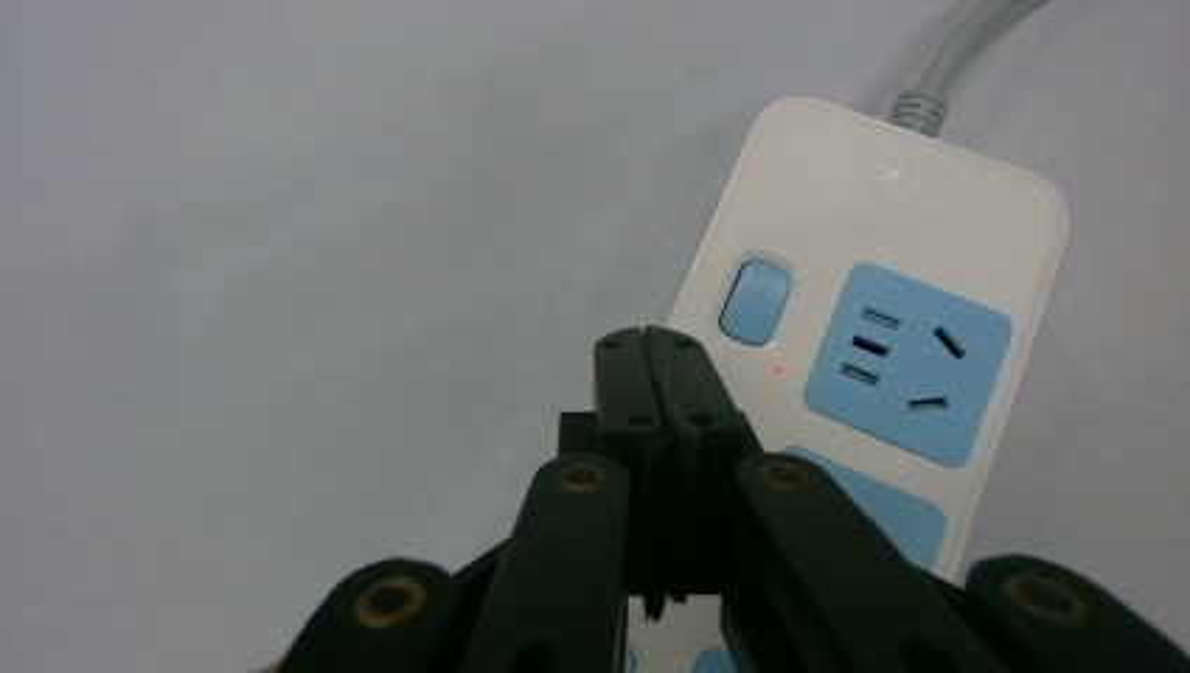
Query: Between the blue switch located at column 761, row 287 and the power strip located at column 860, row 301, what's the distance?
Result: 2.0 cm
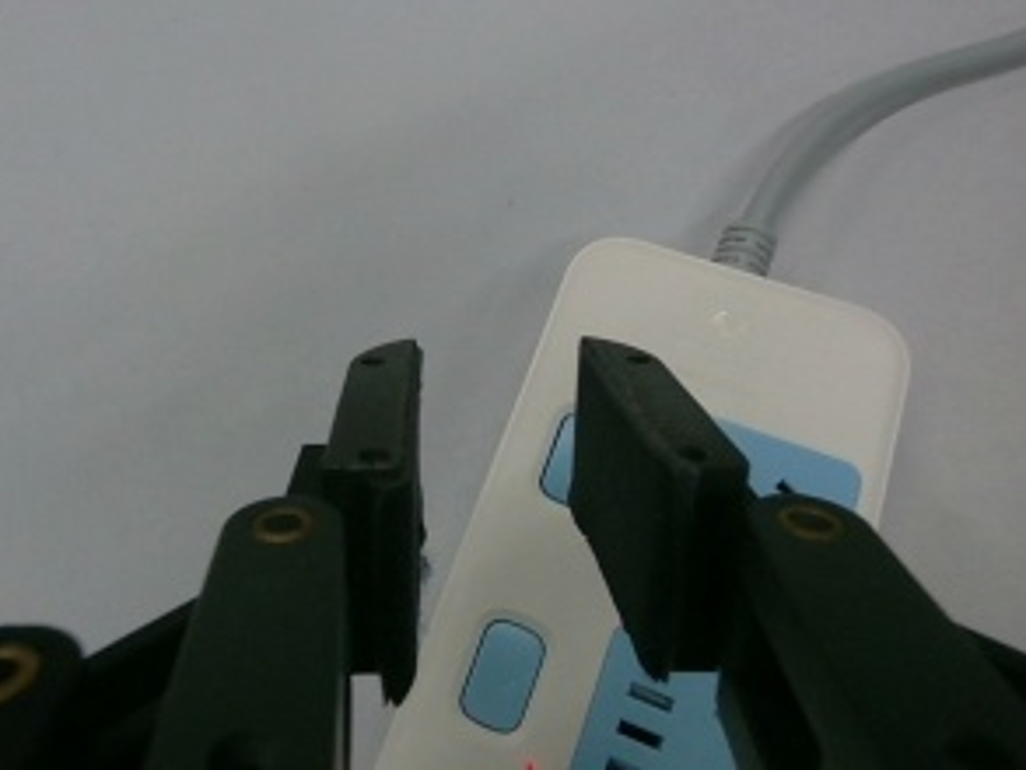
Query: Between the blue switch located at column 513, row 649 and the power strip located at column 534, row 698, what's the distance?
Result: 0.9 cm
